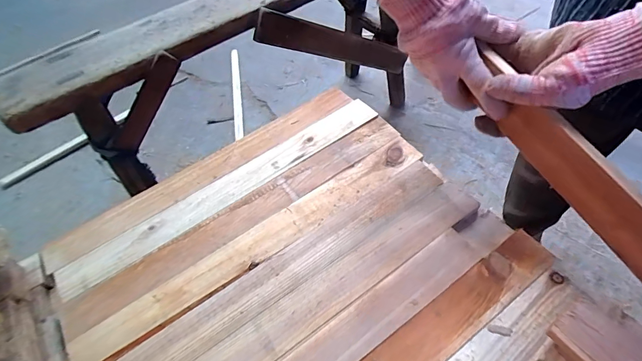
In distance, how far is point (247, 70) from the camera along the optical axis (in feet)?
4.425

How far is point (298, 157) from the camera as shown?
554 mm

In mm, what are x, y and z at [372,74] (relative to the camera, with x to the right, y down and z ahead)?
(175, -365, 1280)

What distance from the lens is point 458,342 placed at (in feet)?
1.266

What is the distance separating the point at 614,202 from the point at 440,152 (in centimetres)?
71.3

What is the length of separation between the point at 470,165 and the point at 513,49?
64.6cm

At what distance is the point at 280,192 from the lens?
520mm

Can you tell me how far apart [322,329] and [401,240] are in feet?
0.465

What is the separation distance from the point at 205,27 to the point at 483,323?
0.698 m

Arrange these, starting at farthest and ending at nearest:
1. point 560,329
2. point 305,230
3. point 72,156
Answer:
1. point 72,156
2. point 305,230
3. point 560,329

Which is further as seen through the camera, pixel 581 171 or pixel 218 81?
pixel 218 81

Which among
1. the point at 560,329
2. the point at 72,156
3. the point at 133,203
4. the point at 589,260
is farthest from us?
the point at 72,156

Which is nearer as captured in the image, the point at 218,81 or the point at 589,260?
the point at 589,260

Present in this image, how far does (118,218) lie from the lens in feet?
1.709

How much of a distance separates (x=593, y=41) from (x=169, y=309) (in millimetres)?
517

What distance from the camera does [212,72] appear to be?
4.510 feet

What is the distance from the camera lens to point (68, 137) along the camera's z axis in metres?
1.195

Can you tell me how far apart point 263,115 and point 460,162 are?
0.647m

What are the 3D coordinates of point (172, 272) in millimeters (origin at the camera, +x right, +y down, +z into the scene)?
(-184, 114, 463)

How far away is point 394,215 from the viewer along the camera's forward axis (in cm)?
48.2

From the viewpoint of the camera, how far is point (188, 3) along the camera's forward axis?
2.580ft

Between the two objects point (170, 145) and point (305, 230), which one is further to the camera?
point (170, 145)

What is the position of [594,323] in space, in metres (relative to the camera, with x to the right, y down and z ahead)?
(0.267, 0.140, 0.363)
